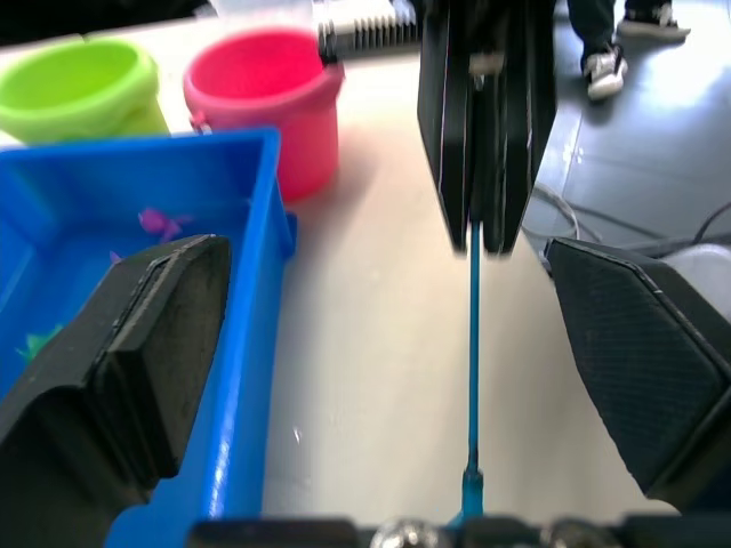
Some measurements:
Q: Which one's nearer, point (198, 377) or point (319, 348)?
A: Point (198, 377)
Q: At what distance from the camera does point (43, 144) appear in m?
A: 0.290 m
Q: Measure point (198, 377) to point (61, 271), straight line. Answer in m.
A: 0.286 m
